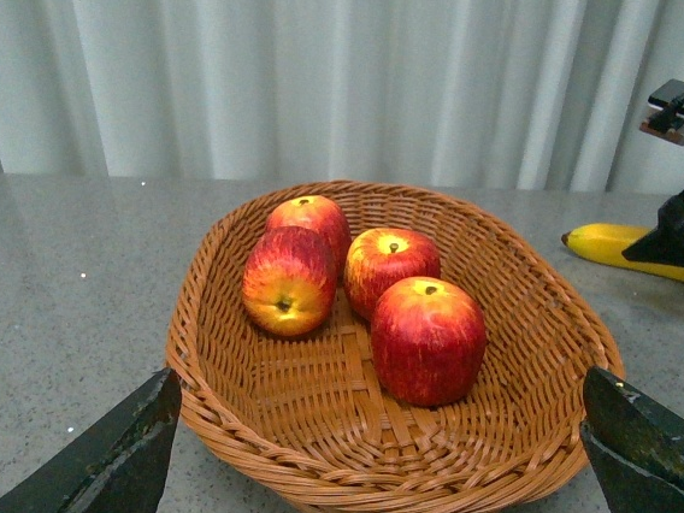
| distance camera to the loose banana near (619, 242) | 46.2 cm |
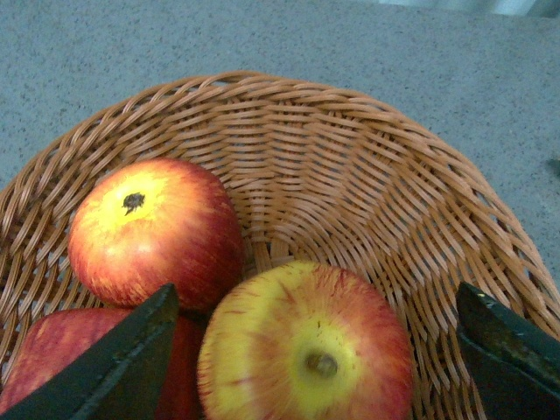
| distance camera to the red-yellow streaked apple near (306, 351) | 11.2 cm |
